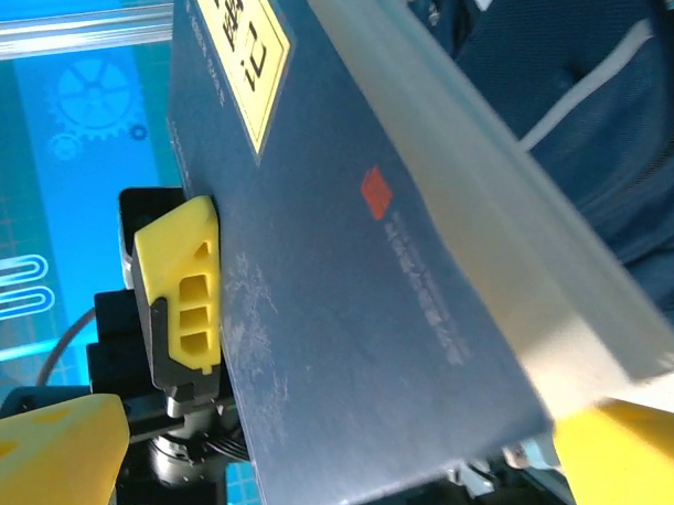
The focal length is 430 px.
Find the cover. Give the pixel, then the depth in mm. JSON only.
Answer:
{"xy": [341, 272], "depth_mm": 83}

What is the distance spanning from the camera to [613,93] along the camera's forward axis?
0.691 feet

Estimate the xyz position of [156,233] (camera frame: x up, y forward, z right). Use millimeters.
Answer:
(7, 156, -66)

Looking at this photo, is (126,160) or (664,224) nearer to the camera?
(664,224)

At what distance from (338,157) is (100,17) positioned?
820 mm

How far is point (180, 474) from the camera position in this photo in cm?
23.4

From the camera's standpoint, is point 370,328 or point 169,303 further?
point 169,303

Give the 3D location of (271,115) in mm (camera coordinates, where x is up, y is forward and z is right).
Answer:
(32, 100, -15)

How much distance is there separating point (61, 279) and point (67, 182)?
16.4 centimetres

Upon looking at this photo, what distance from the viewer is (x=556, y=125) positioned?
251 mm

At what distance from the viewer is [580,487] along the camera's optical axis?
0.276ft

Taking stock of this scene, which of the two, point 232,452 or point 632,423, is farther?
point 232,452

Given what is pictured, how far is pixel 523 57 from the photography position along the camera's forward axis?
0.889 feet

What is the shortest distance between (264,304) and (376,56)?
7.5cm

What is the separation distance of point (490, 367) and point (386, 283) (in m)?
0.02

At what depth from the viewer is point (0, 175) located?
0.70 meters

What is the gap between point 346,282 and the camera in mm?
81

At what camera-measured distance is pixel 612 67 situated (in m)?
0.21
